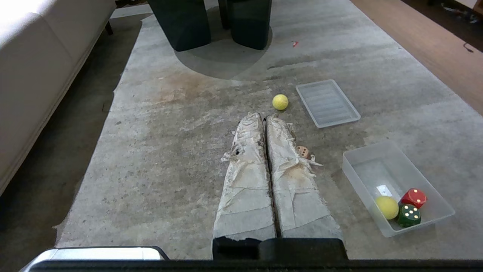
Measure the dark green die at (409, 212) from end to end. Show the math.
Physical span ~ 5.7 cm
Edge pixels: (409, 204), (409, 226)
Span in pixels = 226 - 204 = 22 px
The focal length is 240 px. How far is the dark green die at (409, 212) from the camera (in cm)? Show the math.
Depth = focal length * physical span / span in pixels = 240 * 5.7 / 22 = 62.2 cm
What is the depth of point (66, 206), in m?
0.842
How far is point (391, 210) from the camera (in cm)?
65.5
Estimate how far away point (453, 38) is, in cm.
125.4
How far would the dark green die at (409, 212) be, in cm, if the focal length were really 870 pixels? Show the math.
Depth = focal length * physical span / span in pixels = 870 * 5.7 / 22 = 225.4 cm
